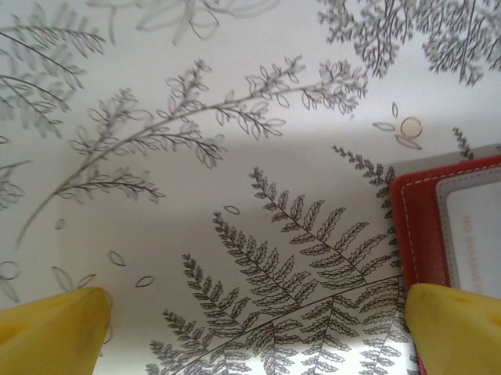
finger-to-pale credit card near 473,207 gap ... 3.1 inches
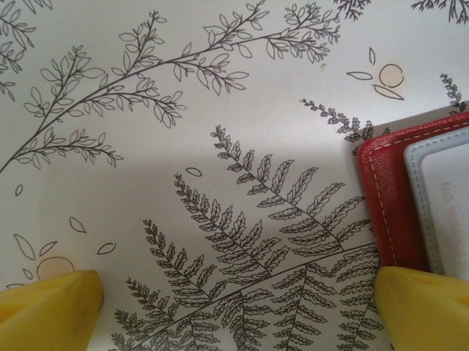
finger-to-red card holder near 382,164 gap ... 2.3 inches
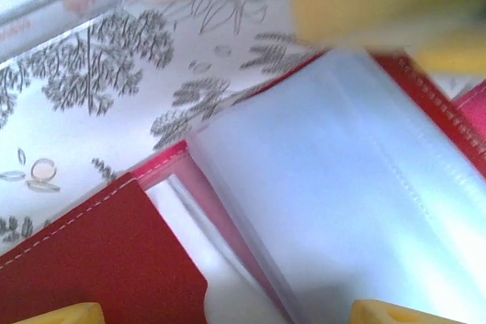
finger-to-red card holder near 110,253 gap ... 1.5 inches
